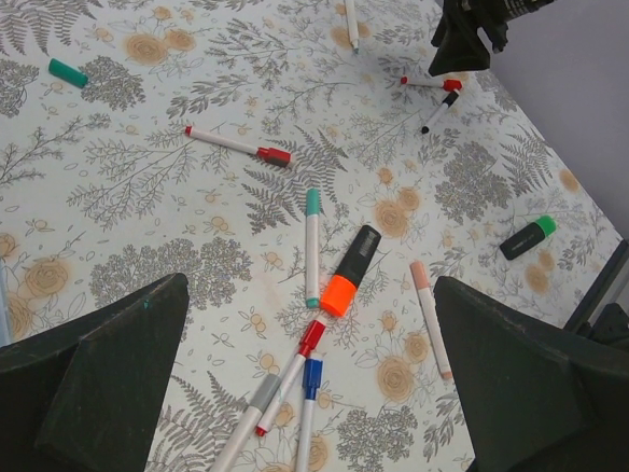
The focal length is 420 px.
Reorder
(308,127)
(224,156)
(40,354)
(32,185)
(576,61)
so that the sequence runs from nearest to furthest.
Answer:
(40,354), (32,185), (224,156), (308,127), (576,61)

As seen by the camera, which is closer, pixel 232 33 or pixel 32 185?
pixel 32 185

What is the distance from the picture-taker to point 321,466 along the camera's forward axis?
13.53 inches

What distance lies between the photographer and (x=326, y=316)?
15.61 inches

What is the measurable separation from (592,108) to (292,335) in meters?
0.599

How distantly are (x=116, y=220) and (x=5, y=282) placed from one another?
0.090 meters

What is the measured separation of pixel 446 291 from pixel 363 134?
397 mm

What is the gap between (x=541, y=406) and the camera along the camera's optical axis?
80mm

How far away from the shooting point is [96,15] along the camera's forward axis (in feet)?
1.375

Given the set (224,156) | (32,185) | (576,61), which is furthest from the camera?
(576,61)

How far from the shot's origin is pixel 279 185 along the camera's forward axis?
431 millimetres

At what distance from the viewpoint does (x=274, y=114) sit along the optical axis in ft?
1.520

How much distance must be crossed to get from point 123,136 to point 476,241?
0.409 metres

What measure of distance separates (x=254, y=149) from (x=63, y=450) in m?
0.372

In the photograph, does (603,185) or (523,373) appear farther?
(603,185)

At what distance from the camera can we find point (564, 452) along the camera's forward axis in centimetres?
7.3

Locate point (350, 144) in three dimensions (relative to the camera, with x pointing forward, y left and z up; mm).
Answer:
(493, -42, 106)

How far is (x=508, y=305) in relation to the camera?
0.499 m

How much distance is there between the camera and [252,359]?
0.354 m

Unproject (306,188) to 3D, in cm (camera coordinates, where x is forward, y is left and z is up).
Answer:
(44.4, 0.8, 5.0)

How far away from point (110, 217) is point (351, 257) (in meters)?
0.220

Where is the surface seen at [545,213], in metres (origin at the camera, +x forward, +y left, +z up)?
(0.597, -0.329, 0.031)

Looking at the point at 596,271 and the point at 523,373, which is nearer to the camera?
the point at 523,373
